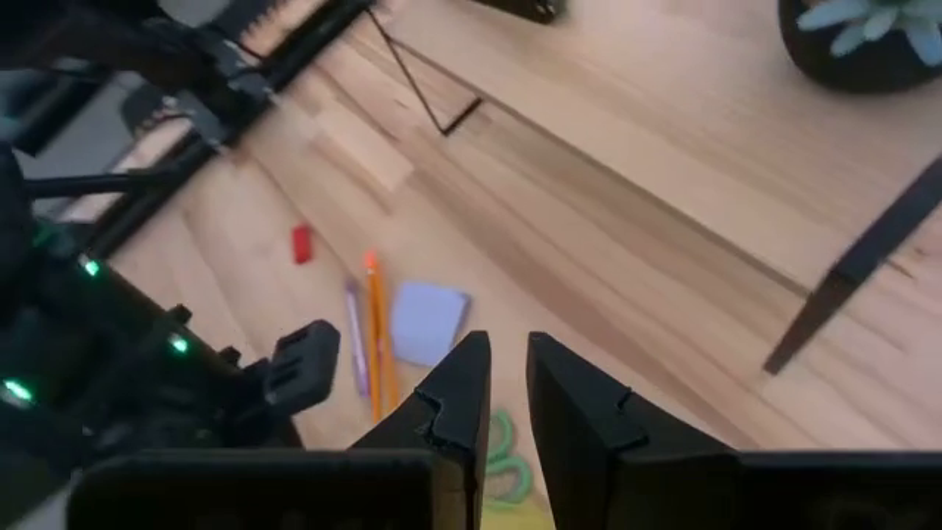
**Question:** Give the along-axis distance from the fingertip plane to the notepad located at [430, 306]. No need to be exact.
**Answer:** About 32 centimeters along the axis.

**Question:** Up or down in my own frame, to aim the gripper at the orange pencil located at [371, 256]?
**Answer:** You'd move down.

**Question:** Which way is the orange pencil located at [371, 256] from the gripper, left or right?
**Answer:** I'd say left.

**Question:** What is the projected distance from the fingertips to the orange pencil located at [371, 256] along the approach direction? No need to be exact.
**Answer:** Still 39 centimeters.

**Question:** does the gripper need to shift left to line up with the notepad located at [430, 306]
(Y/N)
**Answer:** Y.

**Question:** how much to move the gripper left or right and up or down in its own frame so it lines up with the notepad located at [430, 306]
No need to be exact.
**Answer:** Shift 5 centimeters to the left and 14 centimeters down.

